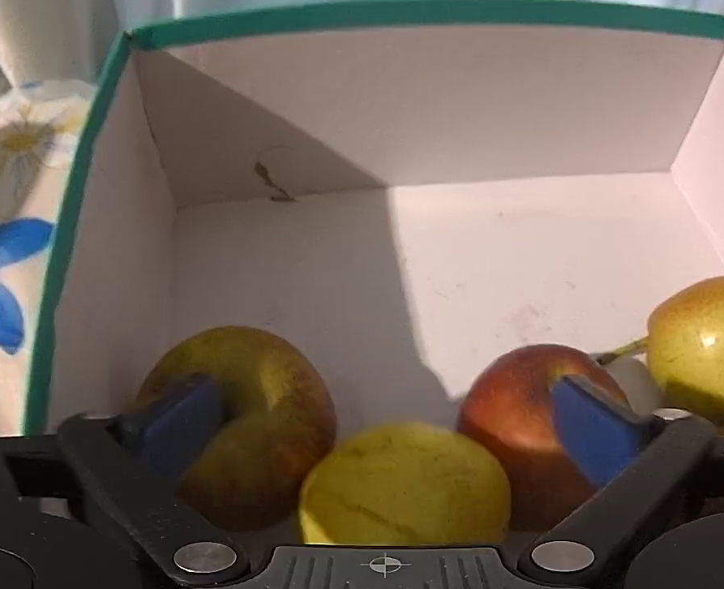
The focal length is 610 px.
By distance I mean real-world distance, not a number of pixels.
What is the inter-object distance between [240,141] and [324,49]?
0.062m

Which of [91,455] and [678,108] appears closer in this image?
[91,455]

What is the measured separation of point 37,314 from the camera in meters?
0.136

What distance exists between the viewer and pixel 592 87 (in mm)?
260

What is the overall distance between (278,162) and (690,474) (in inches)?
9.45

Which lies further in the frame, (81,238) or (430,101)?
(430,101)

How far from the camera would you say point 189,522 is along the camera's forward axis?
72mm

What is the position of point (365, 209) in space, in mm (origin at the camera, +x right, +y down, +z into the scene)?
(2, -41, 295)

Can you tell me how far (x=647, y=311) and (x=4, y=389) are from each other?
11.76 inches

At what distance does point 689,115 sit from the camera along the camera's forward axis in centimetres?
27.9

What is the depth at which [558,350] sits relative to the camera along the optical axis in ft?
0.659

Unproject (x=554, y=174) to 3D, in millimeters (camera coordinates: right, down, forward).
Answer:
(103, -63, 308)

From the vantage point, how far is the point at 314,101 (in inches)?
9.98

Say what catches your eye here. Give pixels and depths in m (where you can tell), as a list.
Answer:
- red apple (520, 414): 0.187 m
- brownish-green apple (268, 414): 0.178 m
- yellow fruit (406, 487)

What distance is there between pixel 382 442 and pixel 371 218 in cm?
15.5

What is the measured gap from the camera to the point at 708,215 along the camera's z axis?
0.946 ft

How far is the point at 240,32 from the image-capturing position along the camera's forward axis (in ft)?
0.717

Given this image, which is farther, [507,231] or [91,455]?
[507,231]
